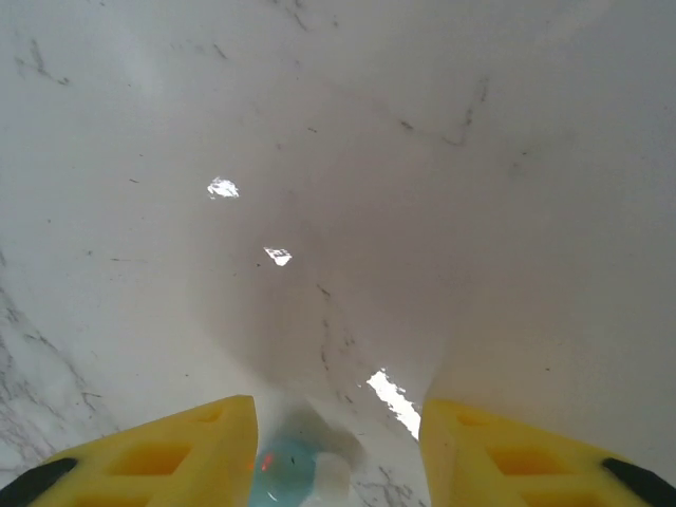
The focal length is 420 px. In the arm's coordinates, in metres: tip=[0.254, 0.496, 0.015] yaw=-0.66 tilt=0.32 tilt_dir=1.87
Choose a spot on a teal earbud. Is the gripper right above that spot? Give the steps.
Teal earbud: at (283, 476)
Going straight down, the gripper lands at: (345, 402)
Gap right in the image ~ -0.012 m
Gap up in the image ~ -0.016 m
Image right, in the arm's axes = (cos(yaw), sin(yaw)) = (cos(-0.66), sin(-0.66)) = (0.790, -0.613)
Image up, in the arm's axes = (-sin(yaw), cos(yaw)) = (0.613, 0.790)
Move = gap right * image right + gap up * image up = -0.012 * (0.790, -0.613) + (-0.016) * (0.613, 0.790) = (-0.019, -0.005) m
Goal = tip + move = (0.254, 0.496) + (-0.019, -0.005) = (0.235, 0.491) m
Length of the move = sqrt((-0.019)**2 + (-0.005)**2) = 0.01965 m
Lined up (within 0.02 m)? 0.01965 < 0.02, so yes
